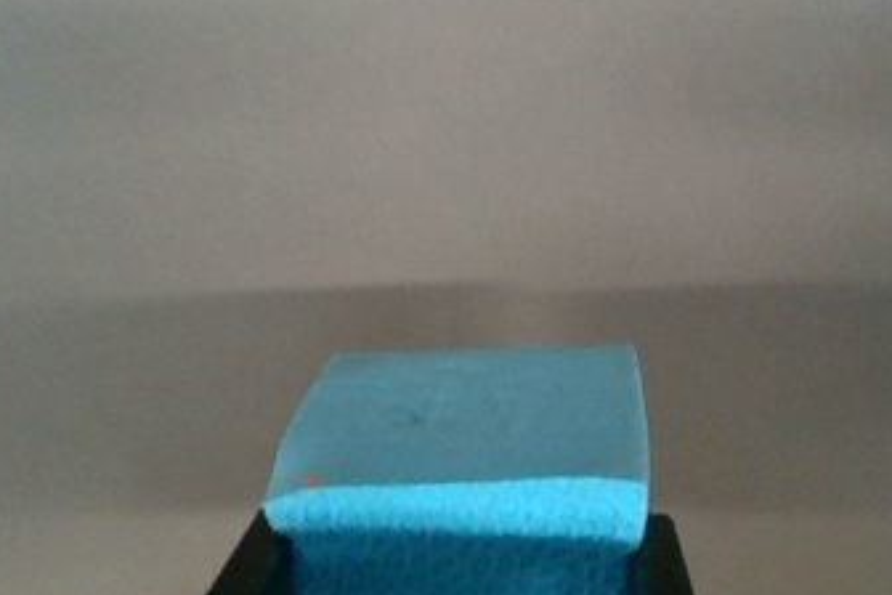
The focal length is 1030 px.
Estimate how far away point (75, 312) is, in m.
0.27
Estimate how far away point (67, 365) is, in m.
0.27
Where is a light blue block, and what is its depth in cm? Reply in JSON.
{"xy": [457, 495], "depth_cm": 14.4}
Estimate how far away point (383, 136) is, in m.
0.26
